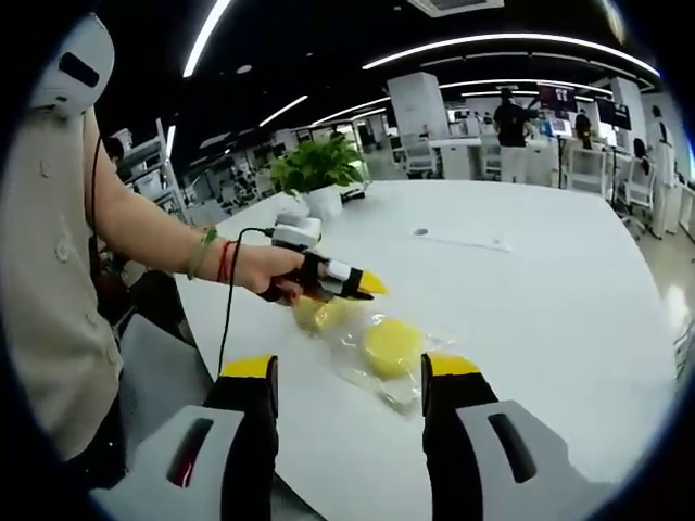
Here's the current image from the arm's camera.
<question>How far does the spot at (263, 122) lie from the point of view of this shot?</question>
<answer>198.4in</answer>
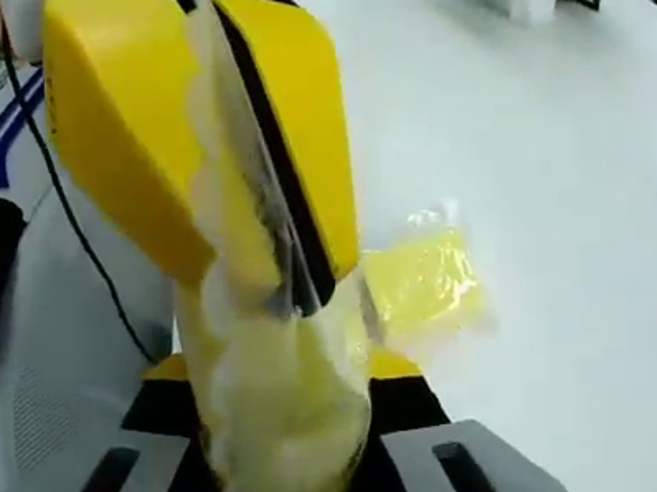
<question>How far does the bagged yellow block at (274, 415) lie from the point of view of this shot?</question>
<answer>2.4in</answer>
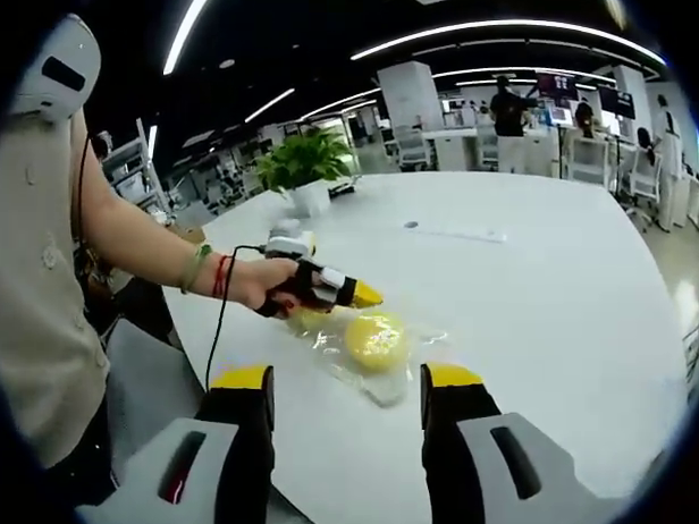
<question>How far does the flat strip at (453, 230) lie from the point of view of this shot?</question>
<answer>21.2in</answer>
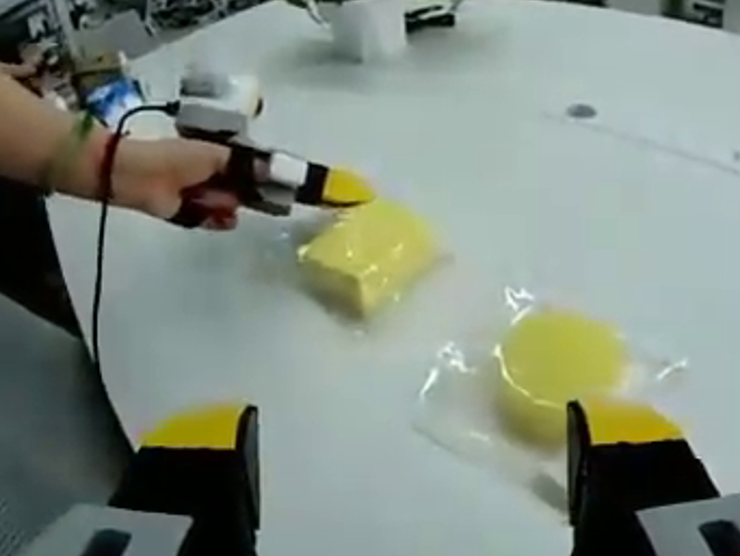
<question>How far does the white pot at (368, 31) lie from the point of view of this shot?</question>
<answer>29.1in</answer>
